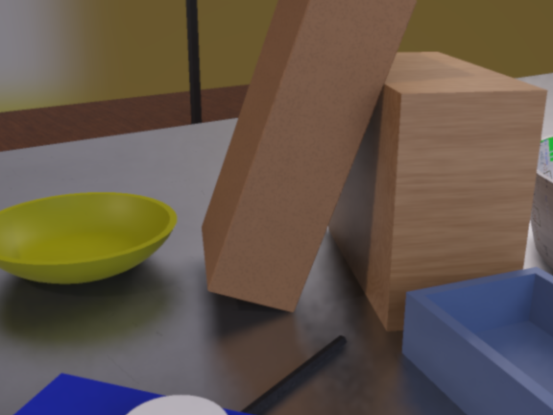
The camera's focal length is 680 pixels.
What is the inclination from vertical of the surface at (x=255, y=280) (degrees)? 0 deg.
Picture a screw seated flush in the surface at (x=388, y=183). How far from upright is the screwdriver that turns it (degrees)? 90 deg.
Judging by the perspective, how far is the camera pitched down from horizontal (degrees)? 20 deg.
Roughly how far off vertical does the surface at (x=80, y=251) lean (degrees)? 90 deg.
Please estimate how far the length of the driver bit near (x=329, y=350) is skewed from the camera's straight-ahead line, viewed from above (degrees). 37 deg.
